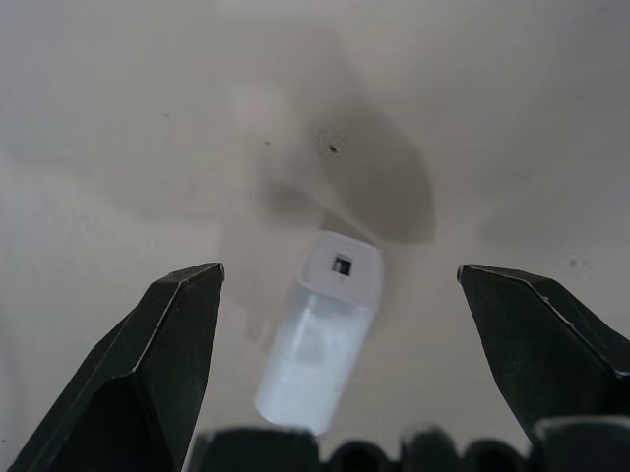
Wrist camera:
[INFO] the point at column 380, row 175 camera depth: 0.127 meters
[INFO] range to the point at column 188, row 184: 0.136 meters
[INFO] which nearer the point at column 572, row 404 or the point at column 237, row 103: the point at column 572, row 404
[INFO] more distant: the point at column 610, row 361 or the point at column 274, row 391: the point at column 274, row 391
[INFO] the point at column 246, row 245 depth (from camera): 0.142 meters
